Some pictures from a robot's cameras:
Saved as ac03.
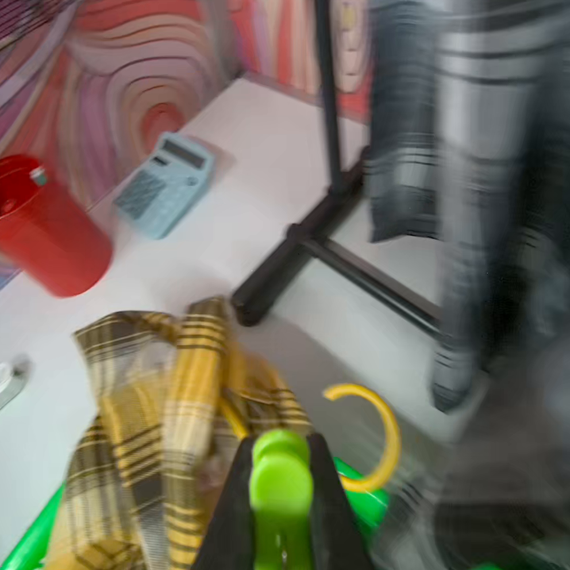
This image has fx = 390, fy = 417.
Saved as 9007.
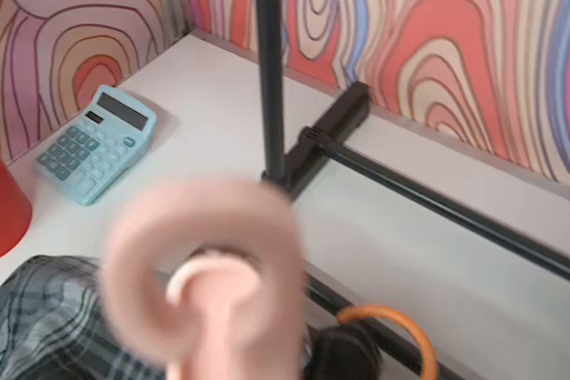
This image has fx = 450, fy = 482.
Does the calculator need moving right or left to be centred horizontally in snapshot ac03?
Right.
